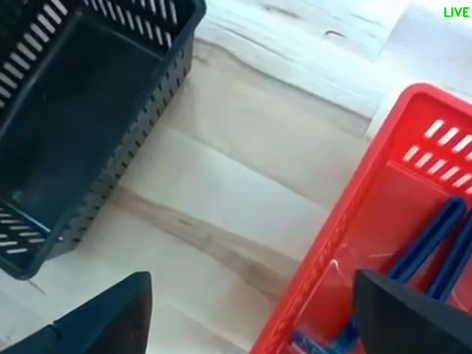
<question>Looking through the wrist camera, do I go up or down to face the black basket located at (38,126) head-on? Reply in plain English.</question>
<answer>It has to go up to point at the black basket located at (38,126).</answer>
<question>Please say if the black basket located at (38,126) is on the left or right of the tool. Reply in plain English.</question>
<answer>Left.</answer>
